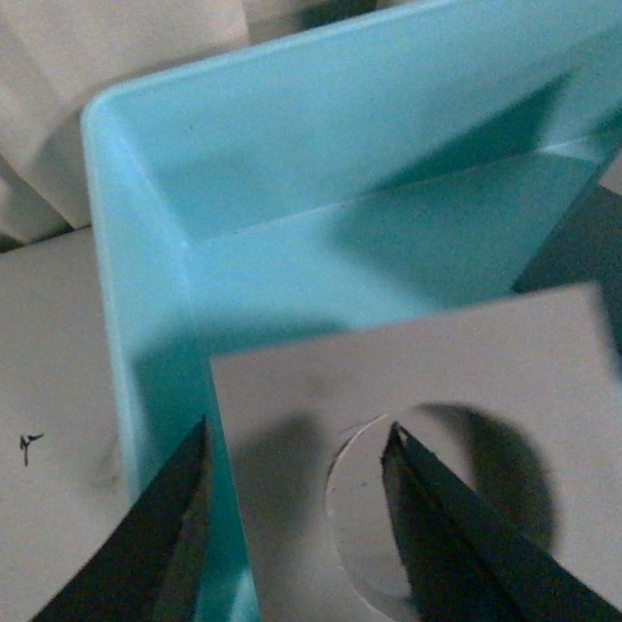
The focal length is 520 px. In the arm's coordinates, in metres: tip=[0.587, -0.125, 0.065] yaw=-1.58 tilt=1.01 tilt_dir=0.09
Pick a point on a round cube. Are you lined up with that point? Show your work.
Round cube: pixel (436, 376)
Where the gripper would land if it went straight down: (292, 466)
Gap right in the image ≈ 0.038 m
Gap up in the image ≈ 0.021 m
Image right, in the arm's axes = (cos(yaw), sin(yaw)) = (cos(-1.58), sin(-1.58)) = (-0.009, -1.000)
Image up, in the arm's axes = (-sin(yaw), cos(yaw)) = (1.000, -0.009)
Move = gap right × image right + gap up × image up = 0.038 × (-0.009, -1.000) + 0.021 × (1.000, -0.009) = (0.021, -0.038) m
Goal = tip + move = (0.587, -0.125) + (0.021, -0.038) = (0.608, -0.163) m
Distance to move = √(0.021² + (-0.038)²) = 0.043 m
Lined up (within 0.02 m)? 0.043 ≥ 0.02, so no
